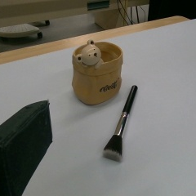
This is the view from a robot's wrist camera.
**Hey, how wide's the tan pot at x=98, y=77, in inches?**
Approximately 2.8 inches.

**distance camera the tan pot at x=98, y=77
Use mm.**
Approximately 260 millimeters.

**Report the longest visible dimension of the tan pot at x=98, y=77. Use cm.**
Approximately 10.4 centimeters.

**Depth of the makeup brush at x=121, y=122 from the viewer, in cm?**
Approximately 25.8 centimeters.

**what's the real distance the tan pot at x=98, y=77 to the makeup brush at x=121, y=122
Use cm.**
Approximately 7.4 centimeters.

